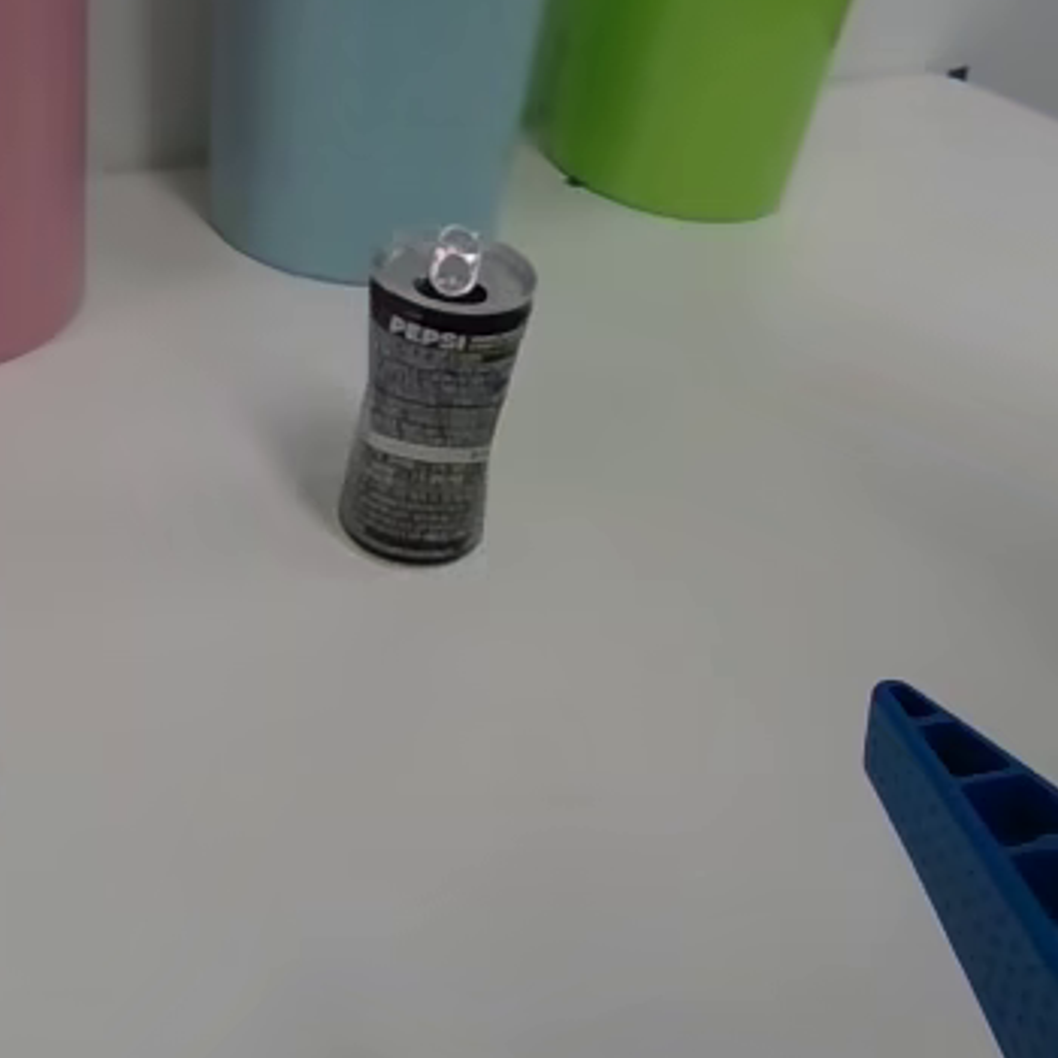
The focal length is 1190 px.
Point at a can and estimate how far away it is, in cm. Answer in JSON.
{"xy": [448, 331], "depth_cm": 34.8}
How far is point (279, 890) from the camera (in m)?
0.288
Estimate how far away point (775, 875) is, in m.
0.309
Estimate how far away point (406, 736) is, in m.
0.335
